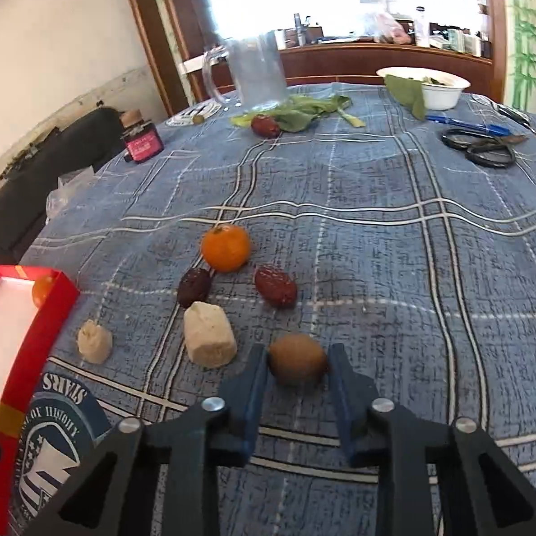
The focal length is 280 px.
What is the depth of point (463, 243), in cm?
15.2
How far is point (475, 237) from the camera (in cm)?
15.5
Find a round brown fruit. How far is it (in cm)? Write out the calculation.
Location: (298, 359)
Endpoints: (296, 333), (299, 385)
Size in pixels = √((299 - 296)² + (385 - 333)²) = 52 px
Real size ≈ 2.2 cm
Distance from the camera = focal length × real size / size in pixels = 280 × 2.2 / 52 = 11.8 cm
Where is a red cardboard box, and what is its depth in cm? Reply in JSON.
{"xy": [56, 302], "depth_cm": 16.5}
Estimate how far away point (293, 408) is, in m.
0.114
